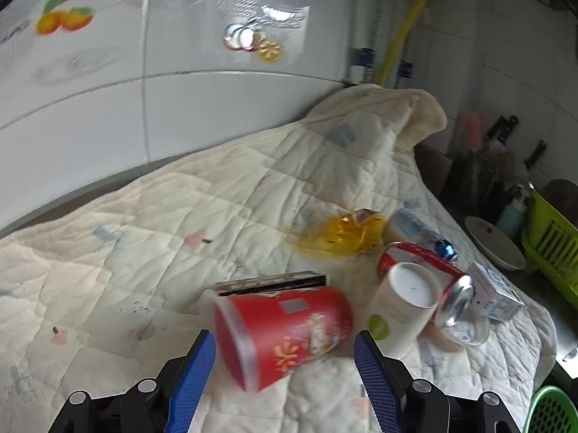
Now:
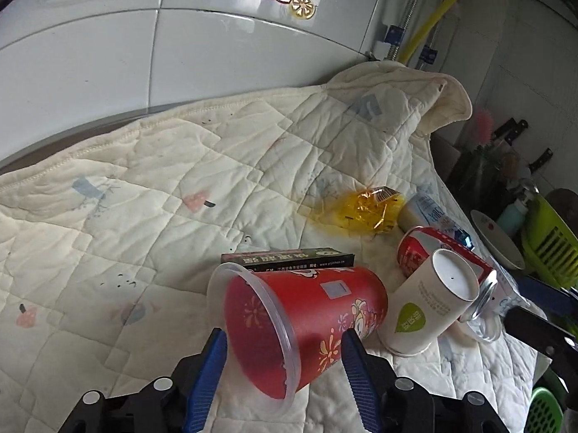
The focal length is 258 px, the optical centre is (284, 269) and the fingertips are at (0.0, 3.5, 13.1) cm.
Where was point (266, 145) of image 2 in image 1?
[253, 184]
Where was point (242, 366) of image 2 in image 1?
[229, 369]
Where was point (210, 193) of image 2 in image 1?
[207, 231]
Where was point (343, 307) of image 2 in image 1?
[301, 320]
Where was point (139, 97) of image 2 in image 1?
[139, 155]
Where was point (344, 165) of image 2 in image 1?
[325, 193]
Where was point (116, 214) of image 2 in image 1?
[130, 253]
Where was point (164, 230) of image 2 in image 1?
[170, 265]
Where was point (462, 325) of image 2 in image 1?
[443, 331]
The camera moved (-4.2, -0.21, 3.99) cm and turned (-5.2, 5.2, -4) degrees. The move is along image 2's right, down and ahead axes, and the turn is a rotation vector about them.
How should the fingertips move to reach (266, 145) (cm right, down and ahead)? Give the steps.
Same point in image 1: (253, 184)
Lens distortion: small
With the camera's turn undone = (253, 184) rotated by (5.2, -5.2, 4) degrees = (235, 153)
Disparity in x = 235 - 266 = -31 px
Pixels from centre = 235 - 284 = -49 px
Depth = (focal length × move right - pixels from centre × move ahead) / disparity = (258 × (-4.2) - (-49) × 3.99) / (-31) = (-1083.6 - (-195.51)) / (-31) = -888.09 / (-31) = 28.6 cm
Right of the camera ≈ -2.2 cm
Down from the camera ≈ -15.0 cm
From the fingertips = (right, down, depth) - fingertips = (-2.2, -15.0, 28.6) - (0.0, 3.5, 13.1) = (-2.2, -18.5, 15.5) cm
Between the fingers? no
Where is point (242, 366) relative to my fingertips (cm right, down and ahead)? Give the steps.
Same point in image 1: (229, 369)
Lens distortion: too large to triangulate
Estimated depth ≈ 16.4 cm
Right of the camera ≈ -2.8 cm
Down from the camera ≈ 6.5 cm
From the fingertips = (right, down, depth) - fingertips = (-2.8, 6.5, 16.4) - (0.0, 3.5, 13.1) = (-2.8, 3.0, 3.3) cm
Between the fingers? no
